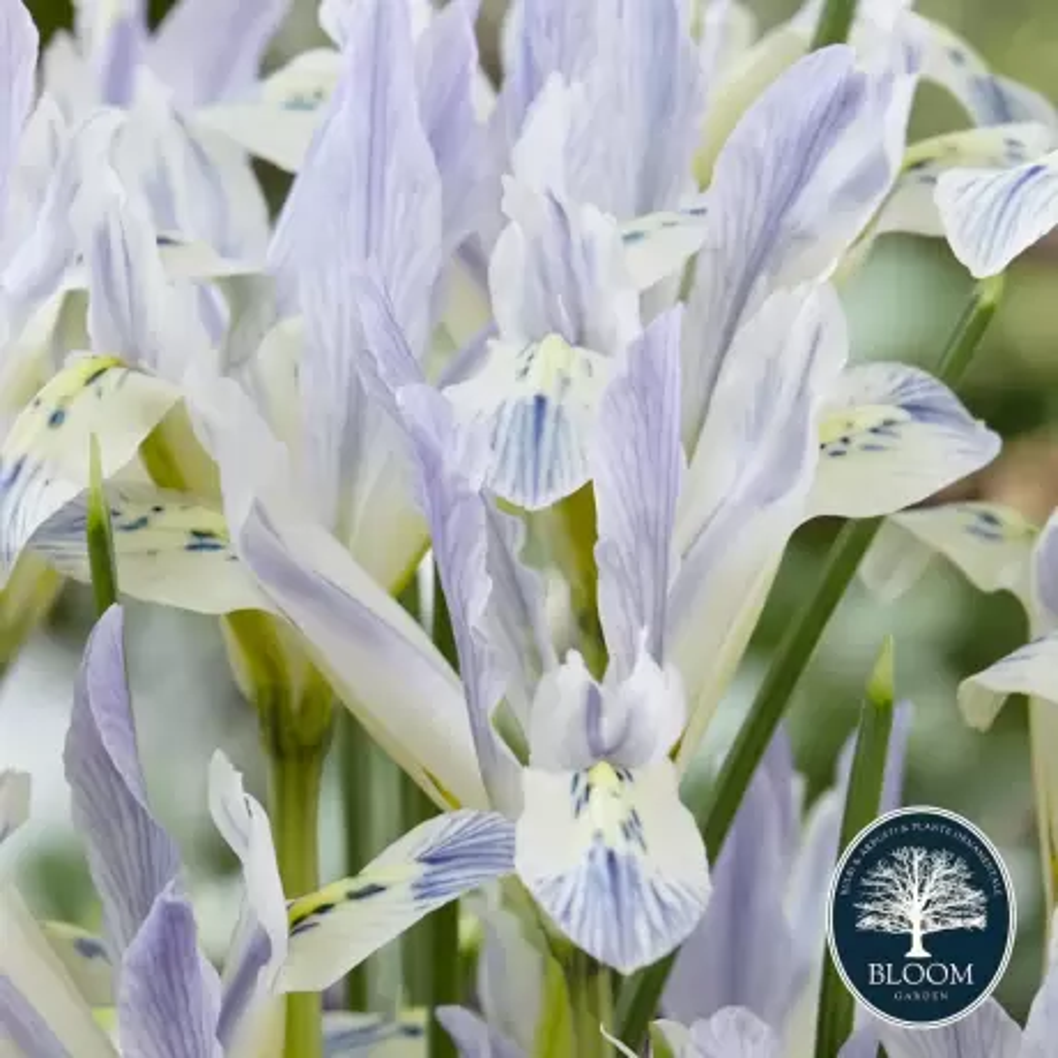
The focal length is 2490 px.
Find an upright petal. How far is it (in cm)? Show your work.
Location: (748, 486)
Edge pixels: (684, 757), (803, 293)
Size in pixels = sqrt((803 - 684)^2 + (757 - 293)^2) = 479 px
Actual size: about 4.5 cm
Distance from the camera = focal length * actual size / size in pixels = 2490 * 4.5 / 479 = 23.4 cm
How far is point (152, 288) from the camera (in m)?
0.235
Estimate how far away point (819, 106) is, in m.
0.238
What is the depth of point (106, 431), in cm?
23.0
